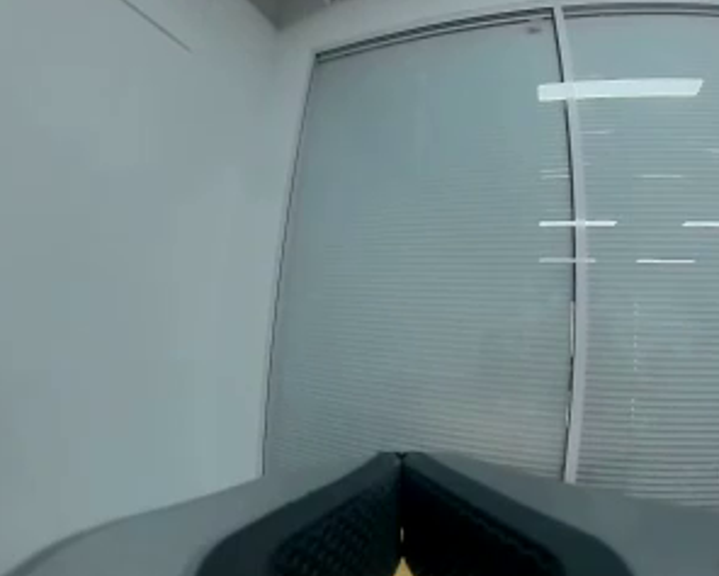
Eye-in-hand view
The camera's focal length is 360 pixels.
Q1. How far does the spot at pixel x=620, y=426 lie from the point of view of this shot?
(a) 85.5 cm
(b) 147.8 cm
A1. (a)

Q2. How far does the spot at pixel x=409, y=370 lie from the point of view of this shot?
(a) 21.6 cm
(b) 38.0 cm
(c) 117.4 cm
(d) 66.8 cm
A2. (c)

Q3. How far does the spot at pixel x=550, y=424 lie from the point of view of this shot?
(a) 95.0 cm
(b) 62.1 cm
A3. (a)

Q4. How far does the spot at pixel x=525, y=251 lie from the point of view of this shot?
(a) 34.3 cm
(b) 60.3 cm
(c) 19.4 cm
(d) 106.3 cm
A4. (d)

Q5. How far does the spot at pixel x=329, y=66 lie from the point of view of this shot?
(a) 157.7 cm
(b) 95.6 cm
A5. (a)

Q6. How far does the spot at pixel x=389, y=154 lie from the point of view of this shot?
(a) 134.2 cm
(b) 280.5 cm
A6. (a)

